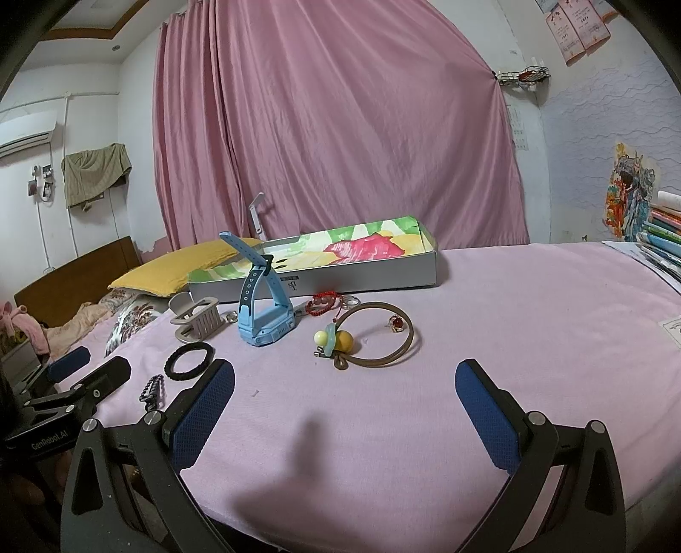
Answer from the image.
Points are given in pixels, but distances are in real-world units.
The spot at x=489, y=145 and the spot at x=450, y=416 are 140.6 centimetres apart.
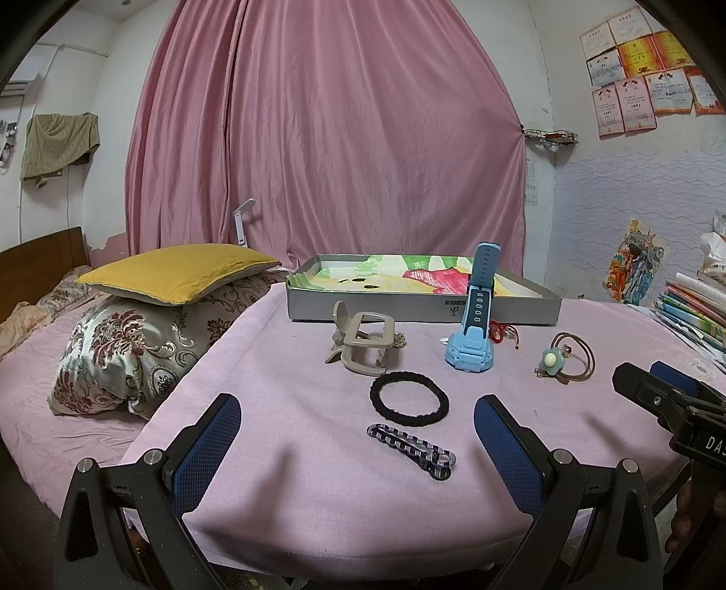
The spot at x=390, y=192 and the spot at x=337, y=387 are 128.4 centimetres apart.
